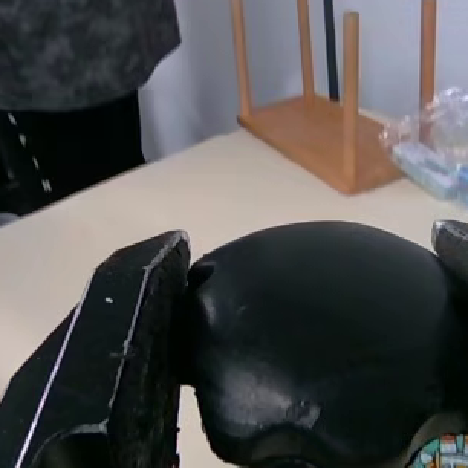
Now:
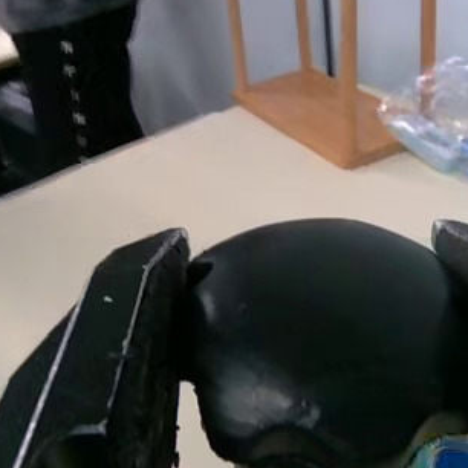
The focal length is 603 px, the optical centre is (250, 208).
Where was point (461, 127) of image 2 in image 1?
[459, 156]
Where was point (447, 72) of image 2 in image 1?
[446, 102]
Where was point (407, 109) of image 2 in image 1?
[407, 136]
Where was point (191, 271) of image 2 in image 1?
on the gripper
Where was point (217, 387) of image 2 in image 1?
on the gripper
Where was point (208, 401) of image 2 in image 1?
on the gripper
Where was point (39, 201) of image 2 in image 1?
[46, 220]
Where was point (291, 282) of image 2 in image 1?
on the gripper
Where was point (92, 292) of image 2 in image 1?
on the gripper
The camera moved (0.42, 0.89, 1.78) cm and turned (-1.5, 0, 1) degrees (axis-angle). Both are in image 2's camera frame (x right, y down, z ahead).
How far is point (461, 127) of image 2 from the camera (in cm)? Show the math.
Same point in image 1: (459, 156)
Lens distortion: small
With the camera's turn undone = (459, 156) rotated by (1.5, 0, -1) degrees = (458, 136)
Parallax in y = 136 - 127 = 9 px, too small to triangulate
Depth ≈ 69.2 cm
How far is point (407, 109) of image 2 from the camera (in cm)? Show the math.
Same point in image 1: (407, 136)
Lens distortion: small
With the camera's turn undone = (407, 136) rotated by (1.5, 0, -1) degrees = (406, 117)
Parallax in y = 117 - 109 = 8 px, too small to triangulate
Depth ≈ 75.0 cm
